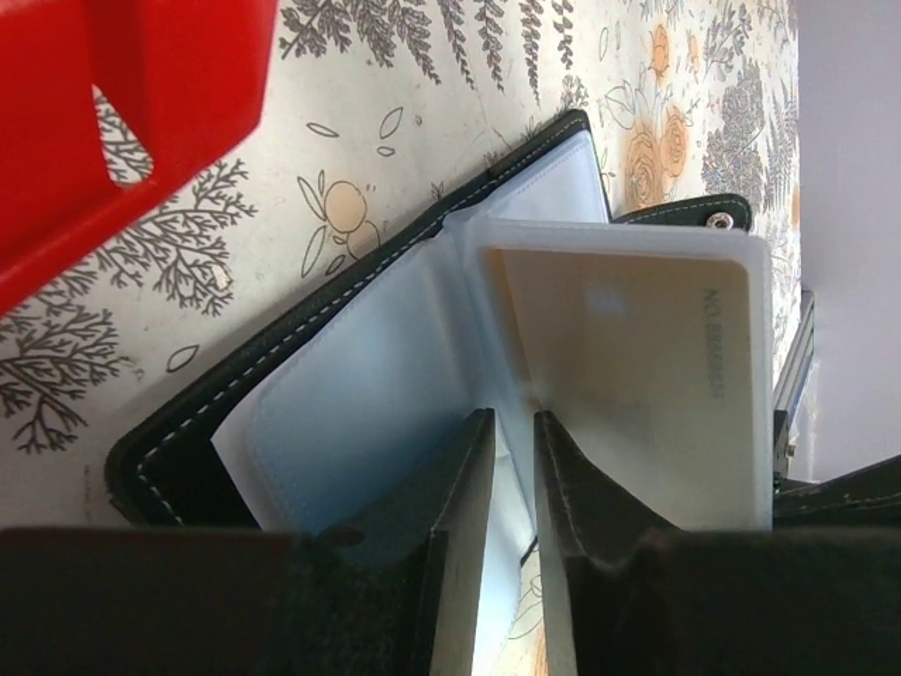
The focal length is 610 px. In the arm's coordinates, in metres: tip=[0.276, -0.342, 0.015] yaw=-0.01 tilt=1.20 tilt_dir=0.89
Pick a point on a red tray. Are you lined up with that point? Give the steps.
Red tray: at (7, 211)
Spot straight below the gripper: (479, 416)
Error right in the image ≈ -0.106 m
Error up in the image ≈ 0.035 m
Image right, in the arm's axes = (cos(yaw), sin(yaw)) = (cos(-0.01), sin(-0.01)) = (1.000, -0.010)
Image up, in the arm's axes = (-sin(yaw), cos(yaw)) = (0.010, 1.000)
Move = error right × image right + error up × image up = -0.106 × (1.000, -0.010) + 0.035 × (0.010, 1.000) = (-0.106, 0.036) m
Target = tip + move = (0.276, -0.342) + (-0.106, 0.036) = (0.170, -0.306) m
Distance to move = √((-0.106)² + 0.036²) = 0.112 m
Lined up (within 0.02 m)? 0.112 ≥ 0.02, so no
